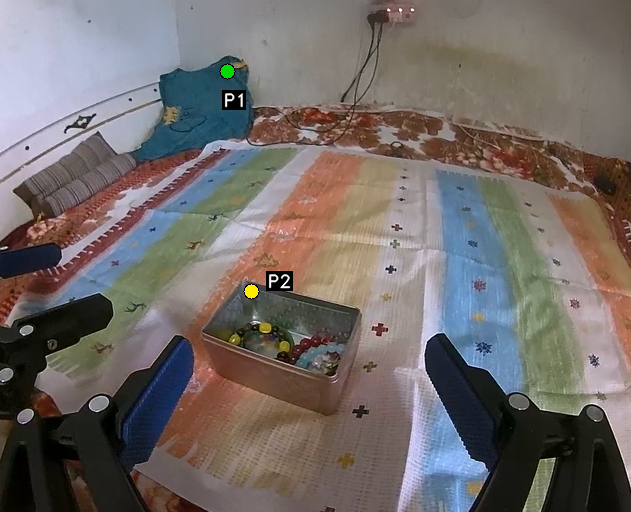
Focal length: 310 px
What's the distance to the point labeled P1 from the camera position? 108.5 centimeters.
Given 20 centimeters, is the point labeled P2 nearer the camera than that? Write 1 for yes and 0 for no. 0
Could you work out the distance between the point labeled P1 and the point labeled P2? 114.2 centimeters.
